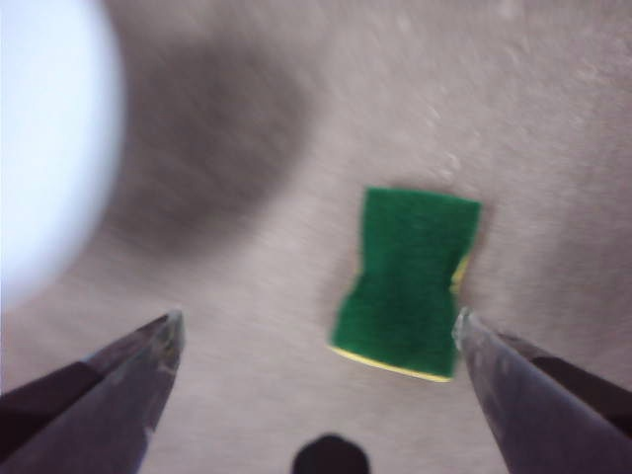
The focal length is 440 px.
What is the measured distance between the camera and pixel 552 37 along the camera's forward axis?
31.2 centimetres

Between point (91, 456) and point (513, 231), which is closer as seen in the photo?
point (91, 456)

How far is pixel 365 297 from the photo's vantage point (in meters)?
0.25

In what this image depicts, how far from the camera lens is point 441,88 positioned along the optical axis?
316mm

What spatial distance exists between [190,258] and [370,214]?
13.3 cm

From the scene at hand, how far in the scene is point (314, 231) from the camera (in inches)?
11.87

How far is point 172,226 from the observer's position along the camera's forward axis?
321 mm

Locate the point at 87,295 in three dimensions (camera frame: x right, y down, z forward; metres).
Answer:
(-0.167, 0.043, 0.317)

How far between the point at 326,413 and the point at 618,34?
0.32 metres

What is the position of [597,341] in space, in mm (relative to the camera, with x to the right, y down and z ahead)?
(153, 59, 250)

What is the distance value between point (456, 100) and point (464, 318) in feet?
0.72

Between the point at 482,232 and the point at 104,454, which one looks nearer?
the point at 104,454

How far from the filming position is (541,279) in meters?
0.27

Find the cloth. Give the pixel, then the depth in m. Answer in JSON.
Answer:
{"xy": [407, 281], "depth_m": 0.246}

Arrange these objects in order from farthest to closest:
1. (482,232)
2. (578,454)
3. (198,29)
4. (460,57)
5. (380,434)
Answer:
(198,29), (460,57), (482,232), (380,434), (578,454)

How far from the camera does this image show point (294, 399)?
0.890ft

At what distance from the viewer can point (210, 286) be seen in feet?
0.99

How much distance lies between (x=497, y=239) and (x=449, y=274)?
49 millimetres
